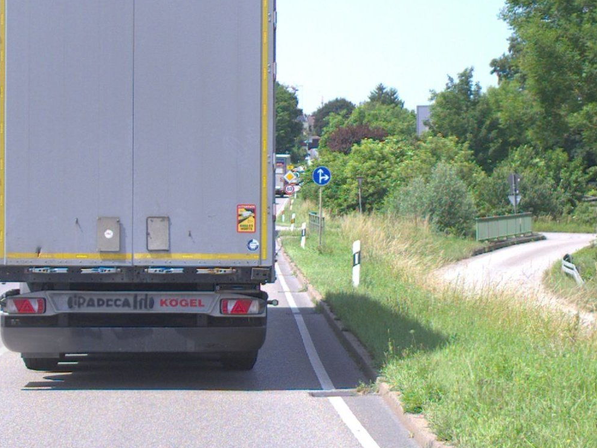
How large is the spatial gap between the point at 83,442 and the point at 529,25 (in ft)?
147

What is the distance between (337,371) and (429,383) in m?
4.51

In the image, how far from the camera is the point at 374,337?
24.5 meters

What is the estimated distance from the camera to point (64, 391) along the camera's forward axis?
1843cm

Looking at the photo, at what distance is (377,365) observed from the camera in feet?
70.6

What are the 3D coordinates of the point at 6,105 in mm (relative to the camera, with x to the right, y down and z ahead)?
(-2490, -1007, 17630)

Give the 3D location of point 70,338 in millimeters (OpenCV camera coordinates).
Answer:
(-1997, 997, 18056)

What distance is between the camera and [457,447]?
13196 mm

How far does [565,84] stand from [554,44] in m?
1.54

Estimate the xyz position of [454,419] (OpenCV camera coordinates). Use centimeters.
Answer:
(103, 128, 1367)

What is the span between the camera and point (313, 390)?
1845 centimetres

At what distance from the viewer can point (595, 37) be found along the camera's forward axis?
183 ft

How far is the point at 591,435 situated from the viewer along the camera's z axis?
1235 centimetres

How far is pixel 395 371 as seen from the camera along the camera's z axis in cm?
1940

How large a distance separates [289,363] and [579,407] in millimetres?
8597

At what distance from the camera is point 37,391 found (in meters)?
18.3

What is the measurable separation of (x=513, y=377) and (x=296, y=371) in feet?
17.3
